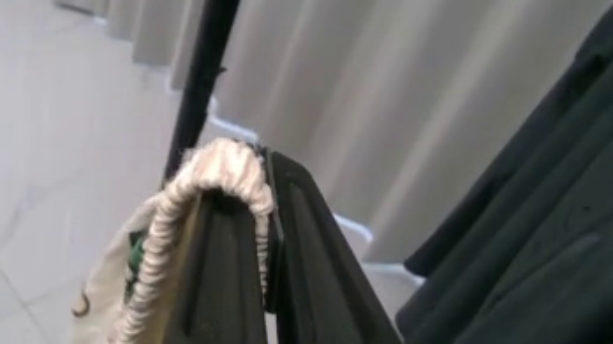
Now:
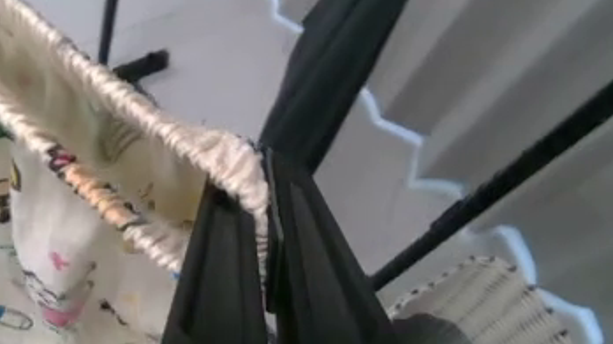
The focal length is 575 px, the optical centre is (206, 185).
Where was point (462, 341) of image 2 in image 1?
out of view
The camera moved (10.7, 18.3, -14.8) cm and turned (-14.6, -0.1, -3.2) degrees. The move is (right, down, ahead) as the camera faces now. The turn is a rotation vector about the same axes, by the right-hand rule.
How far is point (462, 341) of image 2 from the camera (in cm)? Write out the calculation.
Match in image 1: out of view, so can't triangulate
Depth ≈ 88.5 cm
